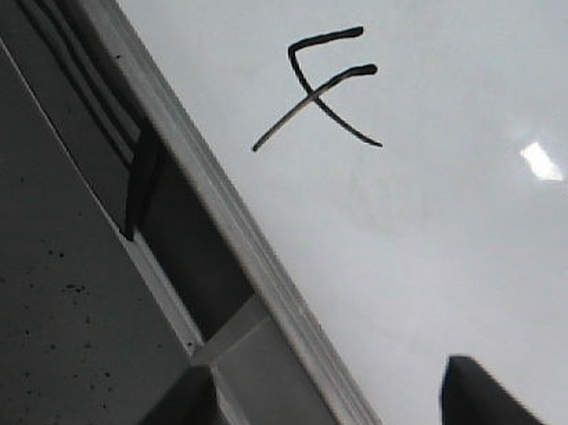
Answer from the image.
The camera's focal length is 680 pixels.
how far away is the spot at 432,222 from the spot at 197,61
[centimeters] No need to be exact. 15
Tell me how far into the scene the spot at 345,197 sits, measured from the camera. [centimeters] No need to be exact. 33
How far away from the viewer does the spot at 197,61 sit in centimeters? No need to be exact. 36
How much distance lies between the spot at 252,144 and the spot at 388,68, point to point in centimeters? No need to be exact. 8
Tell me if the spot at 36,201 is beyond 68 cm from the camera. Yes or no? yes
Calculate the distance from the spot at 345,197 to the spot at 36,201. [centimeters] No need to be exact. 98
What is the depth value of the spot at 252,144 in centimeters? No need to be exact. 35
